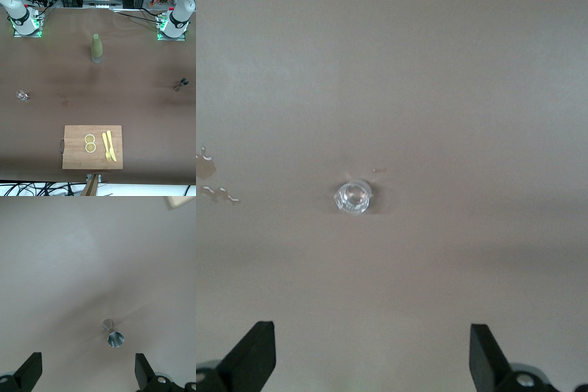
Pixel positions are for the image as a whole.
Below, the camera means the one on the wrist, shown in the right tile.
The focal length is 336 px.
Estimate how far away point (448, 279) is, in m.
0.587
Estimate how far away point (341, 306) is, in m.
0.608
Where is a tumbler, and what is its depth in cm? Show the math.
Pixel: (352, 197)
Edges: (334, 196), (372, 196)
Size in pixels = 372 - 334 = 38 px
True size: about 6.4 cm
Distance from the camera = focal length * true size / size in pixels = 336 * 6.4 / 38 = 56.6 cm
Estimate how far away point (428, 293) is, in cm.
59.5
